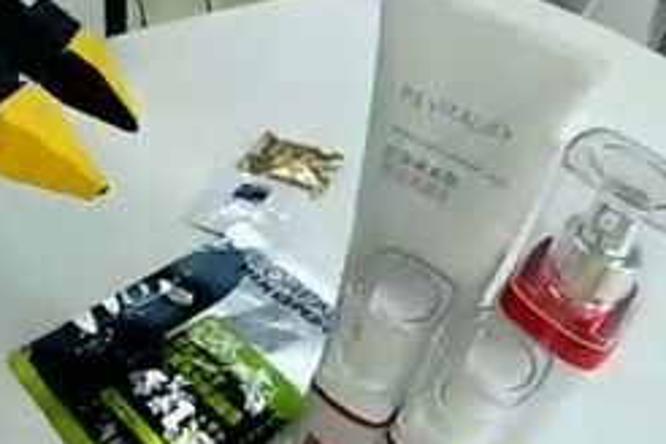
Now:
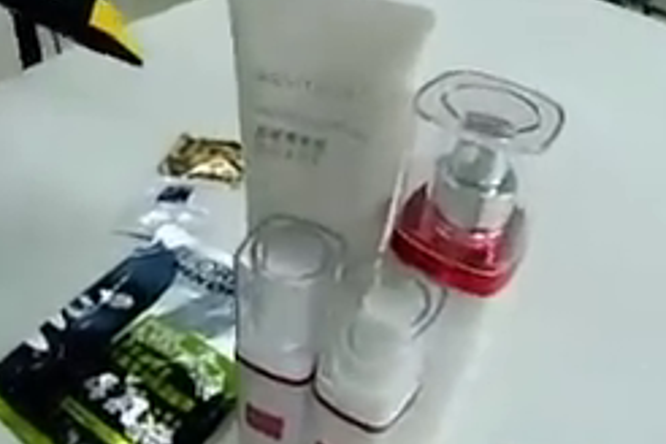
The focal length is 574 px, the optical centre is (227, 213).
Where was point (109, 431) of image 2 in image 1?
[148, 431]
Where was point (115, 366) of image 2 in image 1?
[164, 364]
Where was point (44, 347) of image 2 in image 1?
[92, 330]
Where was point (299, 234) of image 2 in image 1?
[411, 272]
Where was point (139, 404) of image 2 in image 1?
[184, 408]
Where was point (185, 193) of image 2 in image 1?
[262, 194]
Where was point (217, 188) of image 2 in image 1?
[296, 194]
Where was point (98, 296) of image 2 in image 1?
[157, 286]
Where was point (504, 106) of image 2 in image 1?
[644, 176]
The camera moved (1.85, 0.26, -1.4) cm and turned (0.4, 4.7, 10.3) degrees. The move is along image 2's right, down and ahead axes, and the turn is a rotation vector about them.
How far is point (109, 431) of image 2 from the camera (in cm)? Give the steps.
Match in image 1: (148, 431)
Lens distortion: too large to triangulate
Depth by eye ~ 24.3 cm
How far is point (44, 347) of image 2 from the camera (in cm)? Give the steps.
Match in image 1: (92, 330)
Lens distortion: too large to triangulate
Depth by eye ~ 28.3 cm
